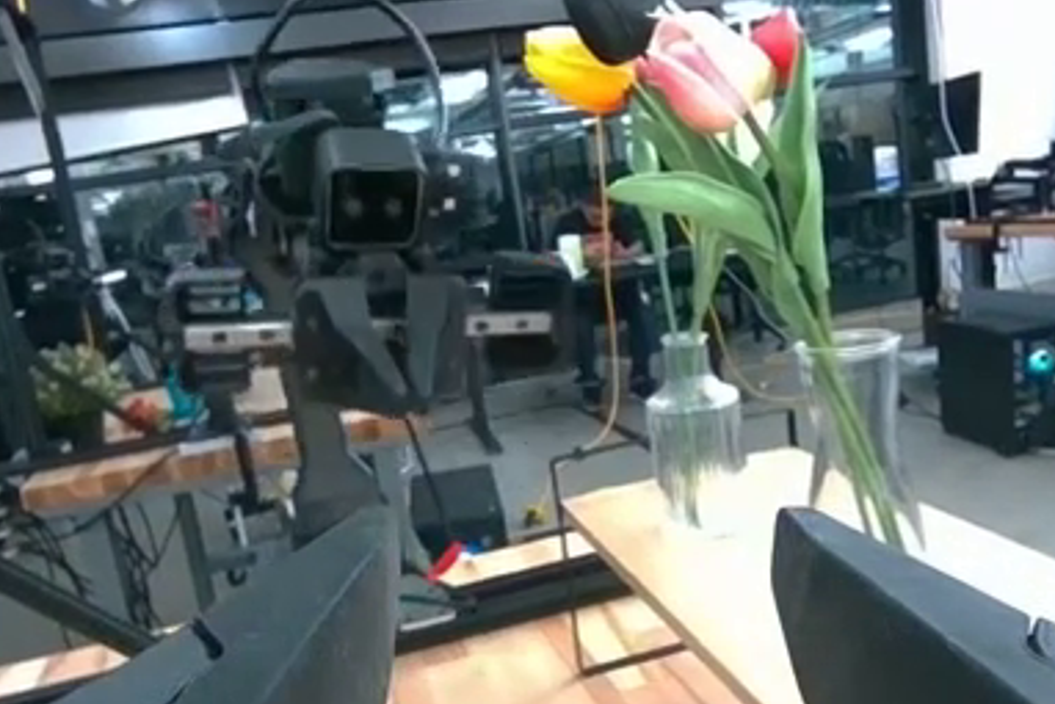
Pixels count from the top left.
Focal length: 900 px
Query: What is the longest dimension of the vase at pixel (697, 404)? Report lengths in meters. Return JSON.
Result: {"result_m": 0.128}
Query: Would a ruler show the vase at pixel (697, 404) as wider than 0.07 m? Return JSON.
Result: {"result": false}
